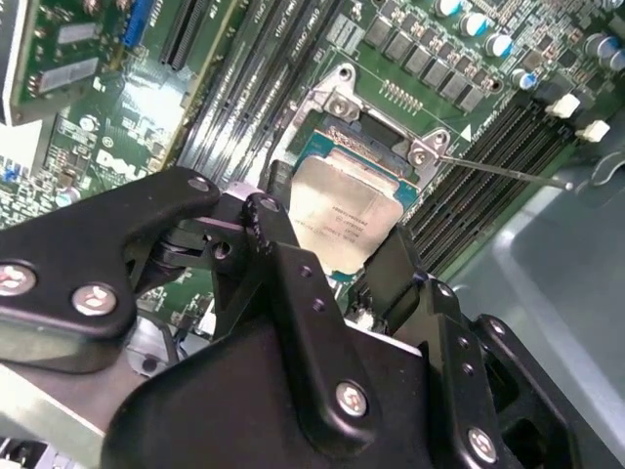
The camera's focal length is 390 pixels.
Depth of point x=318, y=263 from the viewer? 3.7 inches
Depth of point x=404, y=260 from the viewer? 5.4 inches
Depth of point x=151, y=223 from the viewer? 3.3 inches
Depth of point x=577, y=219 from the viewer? 7.0 inches
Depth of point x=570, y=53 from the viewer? 6.6 inches
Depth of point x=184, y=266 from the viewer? 4.0 inches
